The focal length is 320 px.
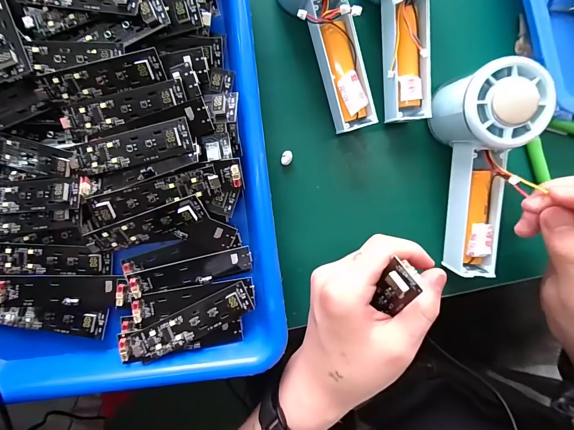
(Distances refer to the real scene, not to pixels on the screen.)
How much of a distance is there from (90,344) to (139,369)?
48 millimetres

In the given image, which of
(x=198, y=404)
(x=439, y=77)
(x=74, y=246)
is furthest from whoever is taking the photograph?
(x=198, y=404)

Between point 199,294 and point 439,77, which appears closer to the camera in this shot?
point 199,294

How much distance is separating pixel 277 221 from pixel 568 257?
0.595 ft

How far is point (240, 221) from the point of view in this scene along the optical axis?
0.253 m

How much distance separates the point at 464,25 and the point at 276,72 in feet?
0.563

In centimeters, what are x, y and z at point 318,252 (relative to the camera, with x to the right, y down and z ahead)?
(2.5, 3.0, 27.3)

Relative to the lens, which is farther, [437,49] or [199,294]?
[437,49]

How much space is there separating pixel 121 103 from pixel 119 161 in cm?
4.1

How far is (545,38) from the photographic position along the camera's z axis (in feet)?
0.807

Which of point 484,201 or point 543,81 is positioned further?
point 484,201

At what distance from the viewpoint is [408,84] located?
23.7cm

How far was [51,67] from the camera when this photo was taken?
0.681 feet

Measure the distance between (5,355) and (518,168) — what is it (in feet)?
1.464

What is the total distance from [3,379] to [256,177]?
245 millimetres

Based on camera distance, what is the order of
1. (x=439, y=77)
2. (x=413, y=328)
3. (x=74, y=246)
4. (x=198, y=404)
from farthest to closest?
(x=198, y=404)
(x=439, y=77)
(x=74, y=246)
(x=413, y=328)

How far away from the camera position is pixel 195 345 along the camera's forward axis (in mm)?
248

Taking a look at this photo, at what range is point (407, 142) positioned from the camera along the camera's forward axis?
0.884ft

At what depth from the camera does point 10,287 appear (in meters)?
0.231

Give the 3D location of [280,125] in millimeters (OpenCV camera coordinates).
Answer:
(-6, -75, 263)

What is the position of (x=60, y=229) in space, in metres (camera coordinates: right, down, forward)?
(-0.173, 0.011, 0.236)

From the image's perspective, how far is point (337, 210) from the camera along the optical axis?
27.3 cm

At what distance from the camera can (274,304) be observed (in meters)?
0.240
